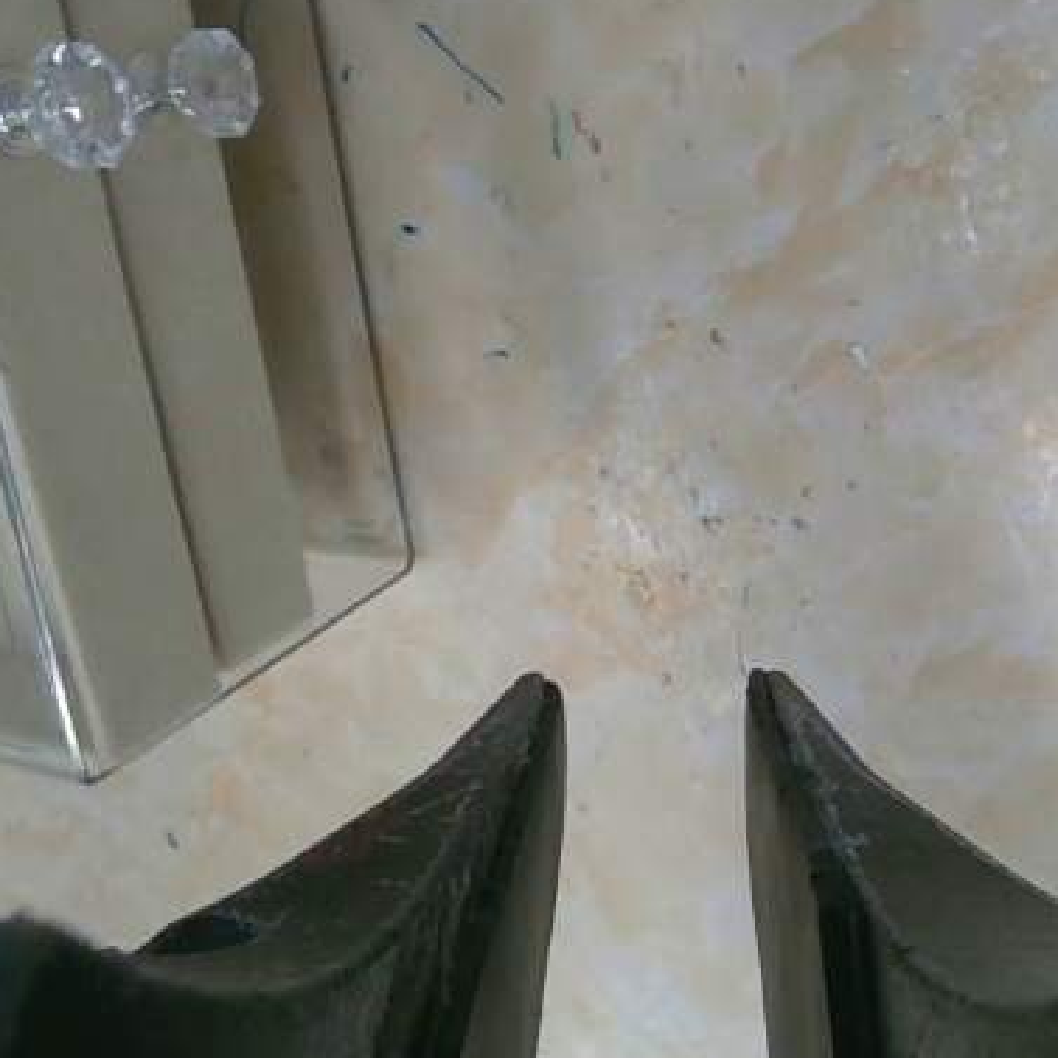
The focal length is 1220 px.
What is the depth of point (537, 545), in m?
0.29
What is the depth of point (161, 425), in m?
0.23
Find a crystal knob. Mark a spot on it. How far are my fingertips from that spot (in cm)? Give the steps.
Where the fingertips would meet: pixel (653, 695), depth ≈ 14.9 cm
Crystal knob: pixel (51, 110), depth ≈ 18.0 cm
Forward = object depth − fingertip depth = 18.0 − 14.9 = 3.1 cm
Right of the fingertips ≈ -9.1 cm
Down from the fingertips ≈ -8.3 cm
Distance = √(forward² + right² + down²) = √(3.1² + (-9.1)² + (-8.3)²) = 12.7 cm
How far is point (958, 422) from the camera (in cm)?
23.8
